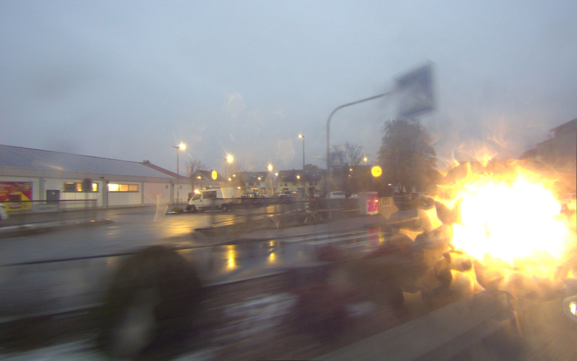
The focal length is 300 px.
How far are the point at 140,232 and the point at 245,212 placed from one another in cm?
387

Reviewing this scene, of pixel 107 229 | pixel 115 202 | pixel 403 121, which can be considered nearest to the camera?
pixel 403 121

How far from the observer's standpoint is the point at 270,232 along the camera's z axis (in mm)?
10926

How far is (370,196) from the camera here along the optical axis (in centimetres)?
1906

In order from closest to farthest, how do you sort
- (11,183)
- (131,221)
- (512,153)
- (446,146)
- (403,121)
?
(446,146), (403,121), (512,153), (131,221), (11,183)

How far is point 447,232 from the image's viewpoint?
30.7 feet

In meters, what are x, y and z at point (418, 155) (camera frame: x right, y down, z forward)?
(2.19, -0.45, 5.07)

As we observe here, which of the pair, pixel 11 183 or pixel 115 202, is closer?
pixel 11 183

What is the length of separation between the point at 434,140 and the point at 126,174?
4061cm

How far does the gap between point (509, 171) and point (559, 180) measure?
134 feet

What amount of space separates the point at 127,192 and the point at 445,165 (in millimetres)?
40904

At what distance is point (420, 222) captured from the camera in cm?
504

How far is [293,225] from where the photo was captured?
13.1 m

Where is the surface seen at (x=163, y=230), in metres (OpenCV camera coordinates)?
(-4.74, 1.70, 10.99)

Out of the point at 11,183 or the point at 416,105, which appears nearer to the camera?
the point at 416,105

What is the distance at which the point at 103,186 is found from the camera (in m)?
34.8

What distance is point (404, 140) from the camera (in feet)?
18.1

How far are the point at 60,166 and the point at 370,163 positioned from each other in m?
43.9

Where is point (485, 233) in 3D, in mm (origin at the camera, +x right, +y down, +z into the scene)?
(5907, 1480, 8986)

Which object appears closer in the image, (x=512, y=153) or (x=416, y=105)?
(x=416, y=105)

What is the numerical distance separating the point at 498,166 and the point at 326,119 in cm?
816

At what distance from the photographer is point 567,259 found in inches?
245

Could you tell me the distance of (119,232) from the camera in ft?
35.2
